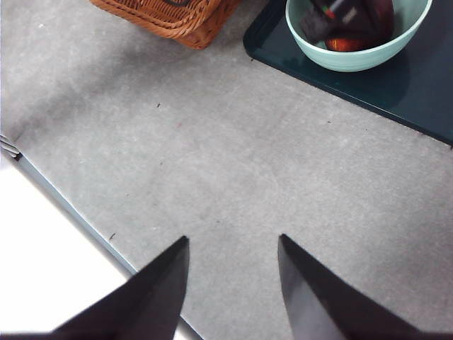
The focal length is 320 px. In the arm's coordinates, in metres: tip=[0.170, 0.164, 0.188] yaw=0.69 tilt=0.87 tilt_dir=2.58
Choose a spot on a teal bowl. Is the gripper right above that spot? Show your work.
Teal bowl: at (411, 12)
Spot straight below the gripper: (301, 286)
Offset right in the image ≈ 0.122 m
Offset up in the image ≈ 0.223 m
Image right, in the arm's axes = (cos(yaw), sin(yaw)) = (cos(0.69), sin(0.69)) = (0.771, 0.637)
Image up, in the arm's axes = (-sin(yaw), cos(yaw)) = (-0.637, 0.771)
Move = offset right * image right + offset up * image up = 0.122 * (0.771, 0.637) + 0.223 * (-0.637, 0.771) = (-0.048, 0.250) m
New position = tip + move = (0.170, 0.164) + (-0.048, 0.250) = (0.122, 0.414) m
Distance to move = sqrt((-0.048)^2 + 0.250^2) = 0.255 m
Lined up (within 0.02 m)? 0.255 >= 0.02, so no
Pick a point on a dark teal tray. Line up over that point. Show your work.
Dark teal tray: at (408, 88)
Spot straight below the gripper: (301, 286)
Offset right in the image ≈ 0.112 m
Offset up in the image ≈ 0.168 m
Image right, in the arm's axes = (cos(yaw), sin(yaw)) = (cos(0.69), sin(0.69)) = (0.771, 0.637)
Image up, in the arm's axes = (-sin(yaw), cos(yaw)) = (-0.637, 0.771)
Move = offset right * image right + offset up * image up = 0.112 * (0.771, 0.637) + 0.168 * (-0.637, 0.771) = (-0.021, 0.201) m
New position = tip + move = (0.170, 0.164) + (-0.021, 0.201) = (0.149, 0.365) m
Distance to move = sqrt((-0.021)^2 + 0.201^2) = 0.202 m
Lined up before moving (within 0.02 m)? 0.202 >= 0.02, so no
